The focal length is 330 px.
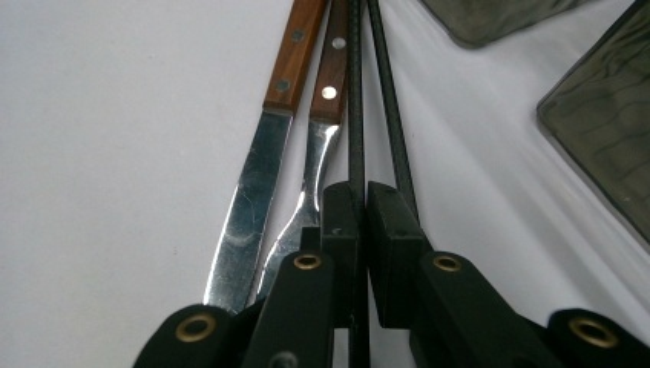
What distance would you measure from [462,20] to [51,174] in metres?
0.181

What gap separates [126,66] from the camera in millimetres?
152

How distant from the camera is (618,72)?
0.329ft

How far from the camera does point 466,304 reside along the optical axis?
5.6 centimetres

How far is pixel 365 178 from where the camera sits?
10.9 centimetres

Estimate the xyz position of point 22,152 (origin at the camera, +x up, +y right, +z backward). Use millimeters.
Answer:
(13, -122, -134)

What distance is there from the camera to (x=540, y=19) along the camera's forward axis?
0.154 metres

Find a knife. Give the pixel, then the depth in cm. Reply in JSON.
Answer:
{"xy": [256, 192], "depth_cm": 12.0}

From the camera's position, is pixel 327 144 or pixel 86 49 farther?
pixel 86 49

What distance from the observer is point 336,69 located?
0.137 meters

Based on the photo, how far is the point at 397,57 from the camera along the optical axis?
0.495ft

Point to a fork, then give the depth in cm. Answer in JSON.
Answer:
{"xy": [310, 184], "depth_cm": 12.3}

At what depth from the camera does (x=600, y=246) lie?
4.49 inches

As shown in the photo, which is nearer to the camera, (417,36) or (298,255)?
(298,255)

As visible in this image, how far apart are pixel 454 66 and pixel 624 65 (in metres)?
0.061

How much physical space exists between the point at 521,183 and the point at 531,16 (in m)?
0.081

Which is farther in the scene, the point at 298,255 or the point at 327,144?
the point at 327,144

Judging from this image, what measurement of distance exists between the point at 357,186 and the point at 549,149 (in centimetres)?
8.6

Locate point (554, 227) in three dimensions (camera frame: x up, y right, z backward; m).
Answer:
(-0.015, 0.081, -0.117)
